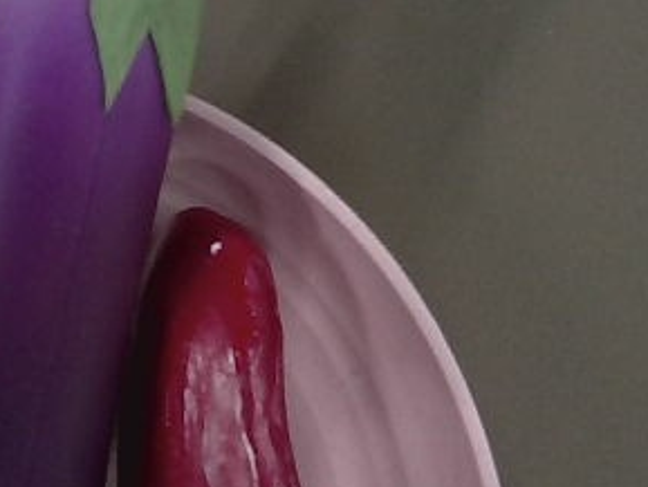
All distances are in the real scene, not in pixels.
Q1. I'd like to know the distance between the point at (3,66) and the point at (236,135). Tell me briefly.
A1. About 48 millimetres apart.

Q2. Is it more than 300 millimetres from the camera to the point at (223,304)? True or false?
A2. false

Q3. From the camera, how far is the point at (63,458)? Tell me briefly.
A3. Maybe 167 millimetres.

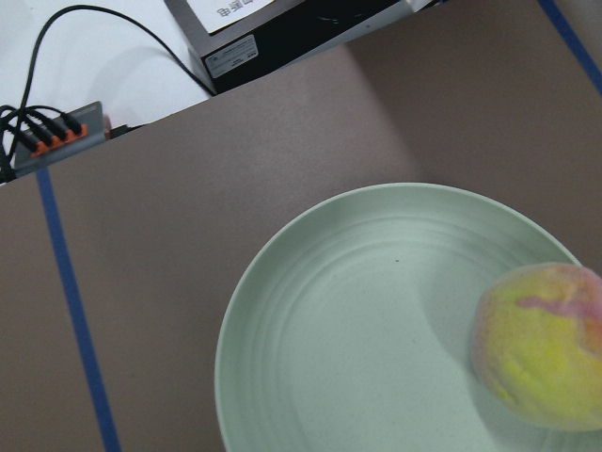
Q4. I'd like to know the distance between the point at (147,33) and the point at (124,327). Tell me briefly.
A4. About 325 millimetres apart.

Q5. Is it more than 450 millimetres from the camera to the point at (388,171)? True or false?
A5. false

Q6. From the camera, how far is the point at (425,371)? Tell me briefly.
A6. Maybe 262 millimetres.

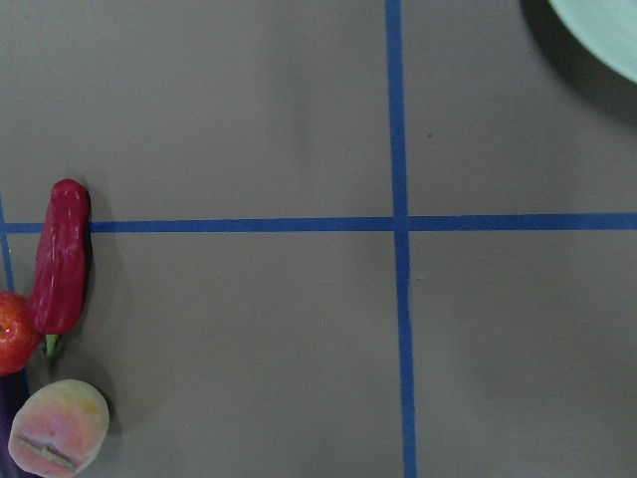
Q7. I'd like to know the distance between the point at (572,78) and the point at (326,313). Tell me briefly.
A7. About 219 millimetres apart.

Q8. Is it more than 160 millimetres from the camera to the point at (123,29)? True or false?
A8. true

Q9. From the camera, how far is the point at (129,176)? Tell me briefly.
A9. Maybe 388 millimetres.

